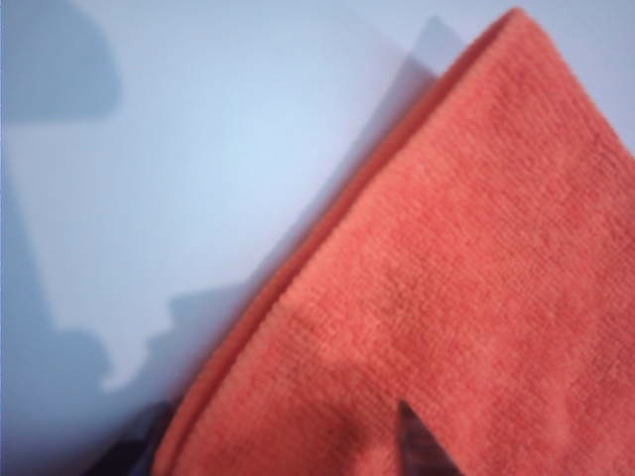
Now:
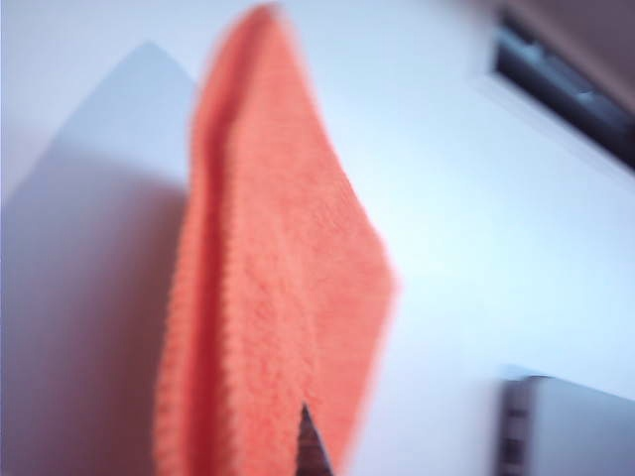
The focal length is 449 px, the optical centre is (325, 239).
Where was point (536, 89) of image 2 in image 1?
out of view
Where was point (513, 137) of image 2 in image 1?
out of view
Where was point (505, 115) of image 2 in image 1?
out of view
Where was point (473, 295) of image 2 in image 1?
out of view
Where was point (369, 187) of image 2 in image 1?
out of view
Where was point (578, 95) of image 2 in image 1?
out of view
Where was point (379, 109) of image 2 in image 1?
out of view
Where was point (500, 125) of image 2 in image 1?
out of view
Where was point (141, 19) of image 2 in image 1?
out of view
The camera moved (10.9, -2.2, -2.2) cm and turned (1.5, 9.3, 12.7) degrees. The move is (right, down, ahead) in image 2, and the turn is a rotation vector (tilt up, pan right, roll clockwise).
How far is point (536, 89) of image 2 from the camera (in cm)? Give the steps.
Same point in image 1: out of view, so can't triangulate
Depth by eye ≈ 34.8 cm
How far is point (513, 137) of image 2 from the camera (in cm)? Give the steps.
Same point in image 1: out of view, so can't triangulate
Depth by eye ≈ 32.3 cm
